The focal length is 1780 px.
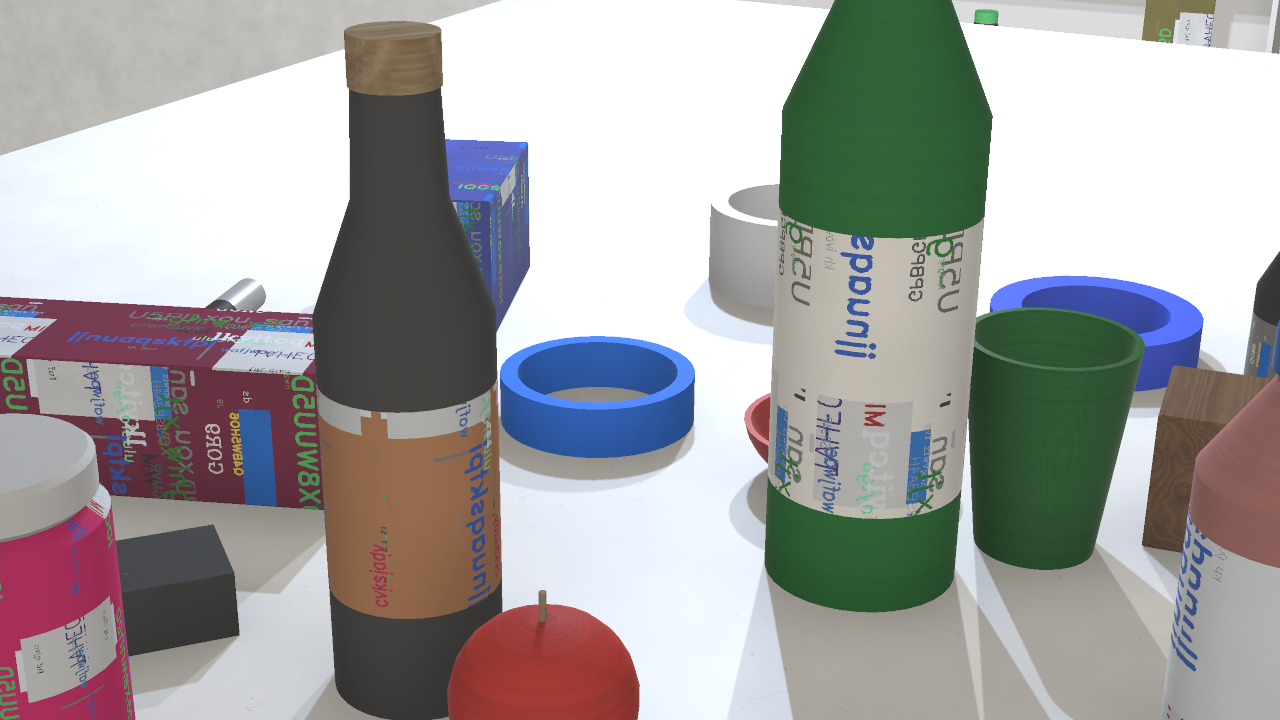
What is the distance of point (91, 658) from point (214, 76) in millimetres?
3160

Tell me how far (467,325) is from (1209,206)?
0.762 meters

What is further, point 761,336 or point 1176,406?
point 761,336

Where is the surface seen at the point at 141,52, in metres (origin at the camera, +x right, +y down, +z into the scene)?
(-1.004, -0.619, 3.590)

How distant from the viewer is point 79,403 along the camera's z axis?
754 millimetres

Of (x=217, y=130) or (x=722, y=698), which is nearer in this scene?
(x=722, y=698)

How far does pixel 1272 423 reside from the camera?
525mm

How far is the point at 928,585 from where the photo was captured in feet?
2.251

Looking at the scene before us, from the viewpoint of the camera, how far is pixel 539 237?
1.112 m

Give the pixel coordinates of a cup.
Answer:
[1046, 430]

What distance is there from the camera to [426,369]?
22.18 inches

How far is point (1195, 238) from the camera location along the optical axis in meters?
1.122

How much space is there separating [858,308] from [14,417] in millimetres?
287

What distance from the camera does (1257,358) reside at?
0.789 metres

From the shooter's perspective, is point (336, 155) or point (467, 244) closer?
point (467, 244)

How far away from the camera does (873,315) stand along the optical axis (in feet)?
2.090

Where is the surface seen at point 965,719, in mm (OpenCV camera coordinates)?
(112, 124, 614)

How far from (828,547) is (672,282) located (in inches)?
15.01
